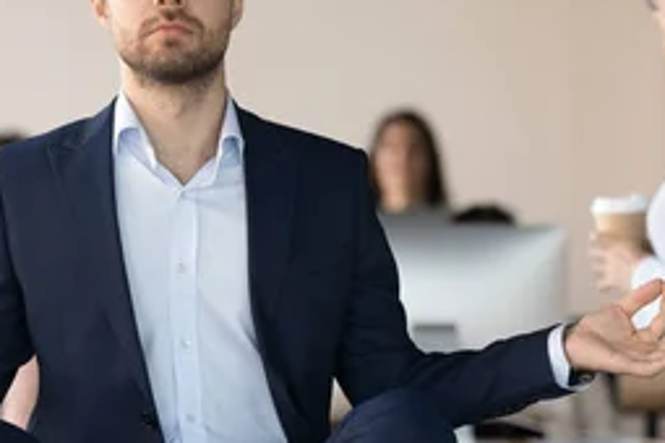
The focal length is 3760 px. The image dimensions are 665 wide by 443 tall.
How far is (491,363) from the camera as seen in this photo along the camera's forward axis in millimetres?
4654

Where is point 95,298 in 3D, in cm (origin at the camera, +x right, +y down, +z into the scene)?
(-30, 10, 472)

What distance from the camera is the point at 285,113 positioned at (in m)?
16.5

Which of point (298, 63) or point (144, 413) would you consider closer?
point (144, 413)

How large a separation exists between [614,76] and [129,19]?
1175 centimetres

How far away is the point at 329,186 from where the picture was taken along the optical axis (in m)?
4.90

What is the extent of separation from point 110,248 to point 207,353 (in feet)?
0.60

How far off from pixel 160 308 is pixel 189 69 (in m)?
0.32

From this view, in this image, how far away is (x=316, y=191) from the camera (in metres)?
4.89

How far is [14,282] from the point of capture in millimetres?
4804

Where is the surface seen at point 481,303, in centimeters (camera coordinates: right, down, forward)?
(29, 16, 737)

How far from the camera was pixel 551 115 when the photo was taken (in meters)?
16.4

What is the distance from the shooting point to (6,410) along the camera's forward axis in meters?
5.61

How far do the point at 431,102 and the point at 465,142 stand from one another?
0.23 meters

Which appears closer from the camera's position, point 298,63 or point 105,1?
point 105,1

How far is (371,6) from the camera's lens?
16.5 metres

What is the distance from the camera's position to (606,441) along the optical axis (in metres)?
7.84

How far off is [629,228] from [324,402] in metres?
1.39

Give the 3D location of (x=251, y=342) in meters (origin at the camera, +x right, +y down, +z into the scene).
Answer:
(-0.10, 0.15, 4.80)

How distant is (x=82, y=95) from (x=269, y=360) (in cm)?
1188

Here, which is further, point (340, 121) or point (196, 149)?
point (340, 121)
